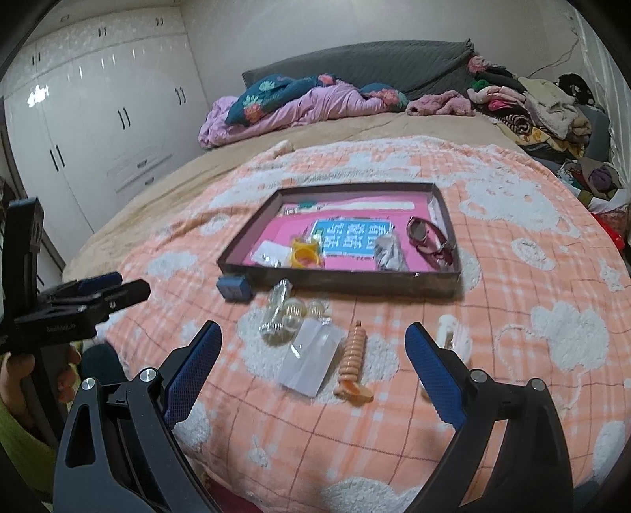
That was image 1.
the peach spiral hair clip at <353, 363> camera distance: 0.20 m
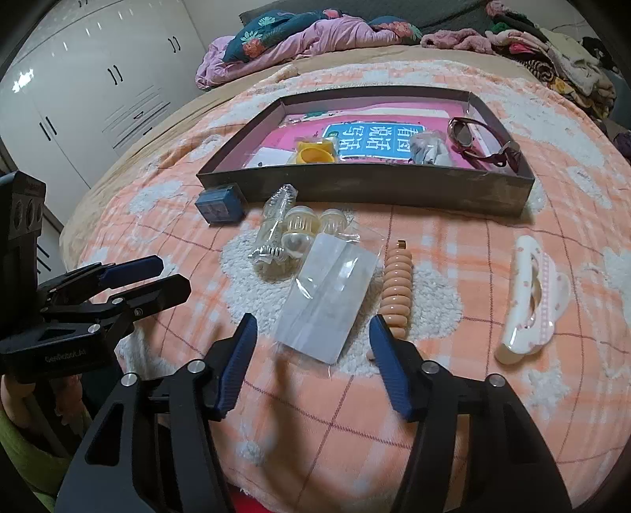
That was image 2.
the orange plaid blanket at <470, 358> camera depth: 0.11 m
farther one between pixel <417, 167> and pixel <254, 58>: pixel <254, 58>
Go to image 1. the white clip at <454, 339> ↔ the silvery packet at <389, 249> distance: 0.13 m
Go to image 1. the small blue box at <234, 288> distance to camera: 0.29 m
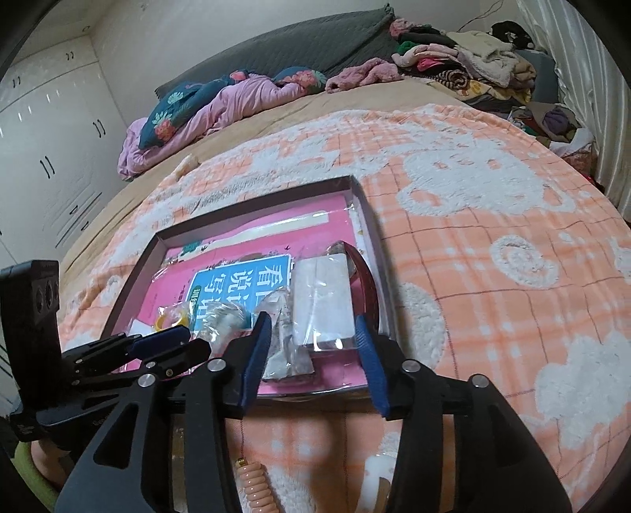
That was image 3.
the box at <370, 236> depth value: 0.20 m
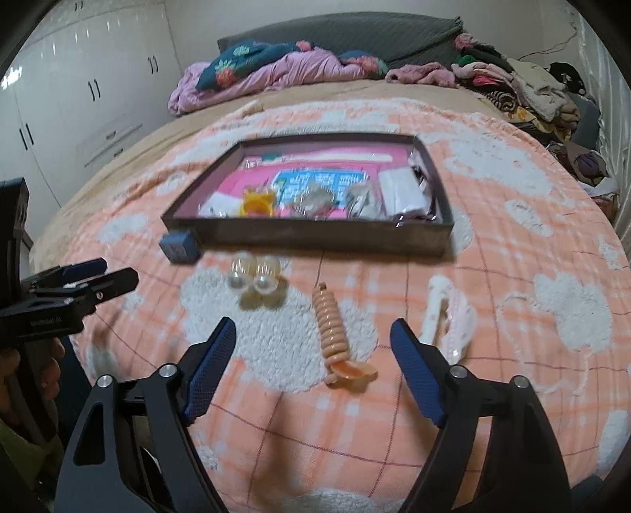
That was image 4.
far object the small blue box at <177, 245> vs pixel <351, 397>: the small blue box at <177, 245>
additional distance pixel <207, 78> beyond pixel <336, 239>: 0.89 m
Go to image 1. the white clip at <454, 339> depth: 0.18 m
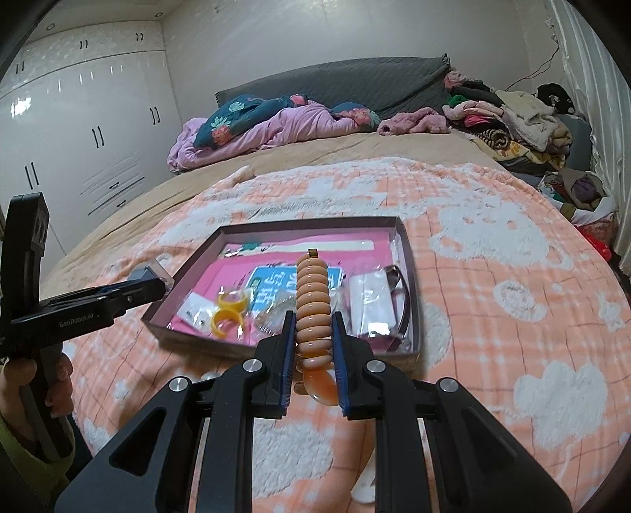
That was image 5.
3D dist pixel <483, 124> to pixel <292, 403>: 1.65 m
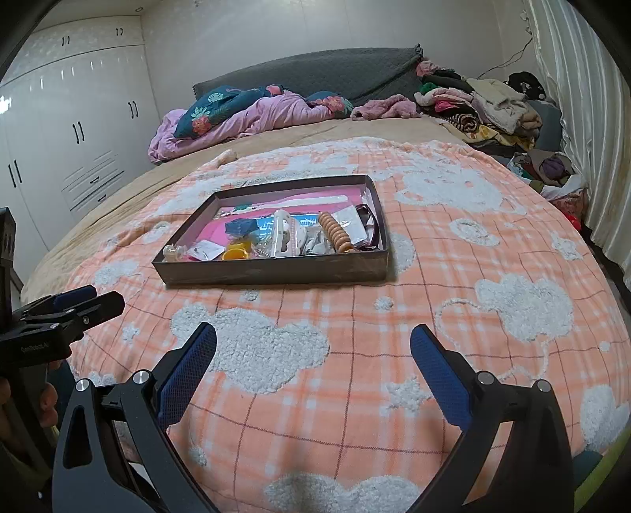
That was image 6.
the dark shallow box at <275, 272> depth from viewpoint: 0.26 m
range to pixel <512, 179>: 0.40 m
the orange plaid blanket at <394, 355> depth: 0.19 m
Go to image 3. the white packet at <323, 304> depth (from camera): 0.15 m
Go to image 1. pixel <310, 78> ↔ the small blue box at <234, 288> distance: 1.86 m
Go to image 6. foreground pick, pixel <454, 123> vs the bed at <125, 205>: the bed at <125, 205>
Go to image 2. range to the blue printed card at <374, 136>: 0.24 m
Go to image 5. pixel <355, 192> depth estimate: 0.53 m
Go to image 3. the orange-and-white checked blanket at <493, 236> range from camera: 0.19 m
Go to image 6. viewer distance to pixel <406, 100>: 1.33 m
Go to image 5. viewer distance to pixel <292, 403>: 0.18 m
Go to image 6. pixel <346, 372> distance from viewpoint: 0.18 m
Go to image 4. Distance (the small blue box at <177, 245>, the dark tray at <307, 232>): 0.14 m
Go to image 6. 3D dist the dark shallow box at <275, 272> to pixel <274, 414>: 0.15 m
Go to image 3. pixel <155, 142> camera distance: 1.13 m
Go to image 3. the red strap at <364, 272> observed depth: 0.17 m
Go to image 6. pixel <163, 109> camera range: 2.07 m
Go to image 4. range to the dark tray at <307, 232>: 0.21 m
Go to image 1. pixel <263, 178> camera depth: 0.66 m
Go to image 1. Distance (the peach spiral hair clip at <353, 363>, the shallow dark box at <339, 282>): 0.09 m
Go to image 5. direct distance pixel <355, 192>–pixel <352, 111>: 1.09 m
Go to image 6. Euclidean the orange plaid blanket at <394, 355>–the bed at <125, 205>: 1.08 m
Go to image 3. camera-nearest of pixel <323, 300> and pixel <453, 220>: pixel <323, 300>
